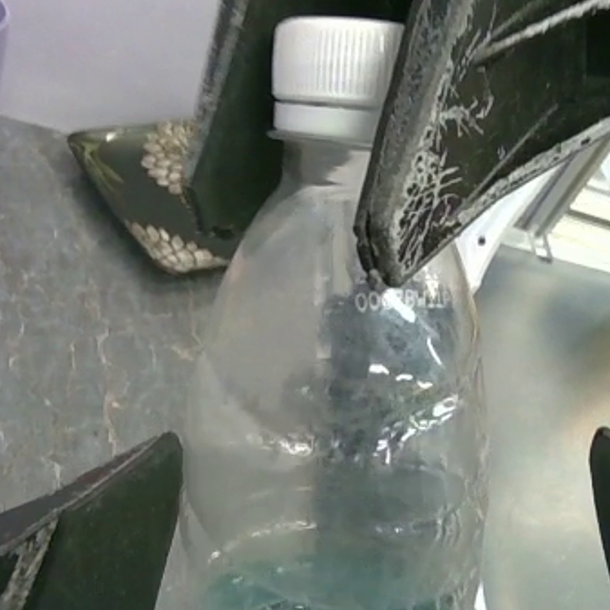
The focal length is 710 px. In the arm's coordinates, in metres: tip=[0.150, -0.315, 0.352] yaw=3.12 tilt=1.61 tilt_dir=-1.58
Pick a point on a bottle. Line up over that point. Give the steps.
Bottle: pixel (335, 502)
Where the gripper would land: (384, 440)
Offset right in the picture ≈ -0.014 m
Offset up in the picture ≈ -0.025 m
Picture right, in the arm's axes = (cos(yaw), sin(yaw)) = (cos(3.12), sin(3.12)) = (-1.000, 0.022)
Picture up, in the arm's axes = (-sin(yaw), cos(yaw)) = (-0.022, -1.000)
Move = offset right × picture right + offset up × picture up = -0.014 × (-1.000, 0.022) + (-0.025) × (-0.022, -1.000) = (0.015, 0.025) m
Goal = tip + move = (0.150, -0.315) + (0.015, 0.025) = (0.165, -0.290) m
Length of the move = √(0.015² + 0.025²) = 0.029 m
Lined up before the move (within 0.02 m)? 0.029 ≥ 0.02, so no
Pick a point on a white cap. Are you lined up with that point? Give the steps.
White cap: pixel (332, 60)
Where the gripper would land: (384, 440)
Offset right in the picture ≈ -0.032 m
Offset up in the picture ≈ 0.022 m
Picture right, in the arm's axes = (cos(yaw), sin(yaw)) = (cos(3.12), sin(3.12)) = (-1.000, 0.022)
Picture up, in the arm's axes = (-sin(yaw), cos(yaw)) = (-0.022, -1.000)
Move = offset right × picture right + offset up × picture up = -0.032 × (-1.000, 0.022) + 0.022 × (-0.022, -1.000) = (0.032, -0.023) m
Goal = tip + move = (0.150, -0.315) + (0.032, -0.023) = (0.182, -0.338) m
Length of the move = √(0.032² + (-0.023)²) = 0.039 m
Lined up (within 0.02 m)? 0.039 ≥ 0.02, so no
